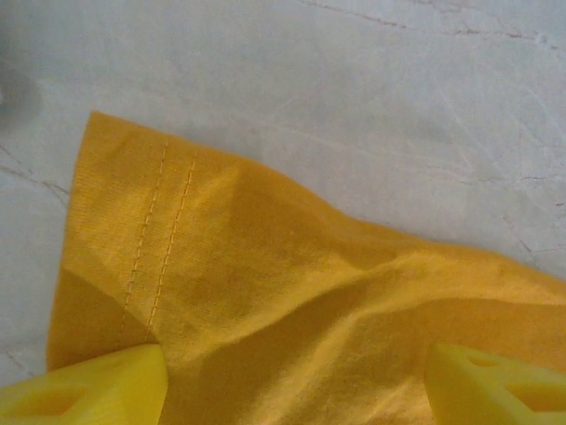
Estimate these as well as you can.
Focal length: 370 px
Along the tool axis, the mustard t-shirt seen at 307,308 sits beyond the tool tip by 1.2 centimeters.
